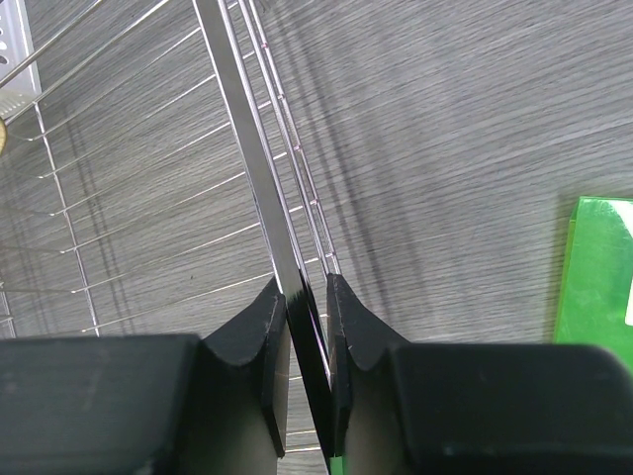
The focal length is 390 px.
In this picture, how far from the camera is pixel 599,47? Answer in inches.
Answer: 6.7 in
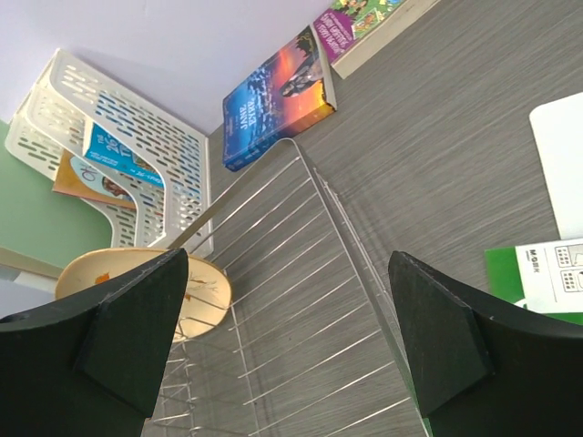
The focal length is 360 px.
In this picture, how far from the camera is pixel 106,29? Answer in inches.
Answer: 20.1 in
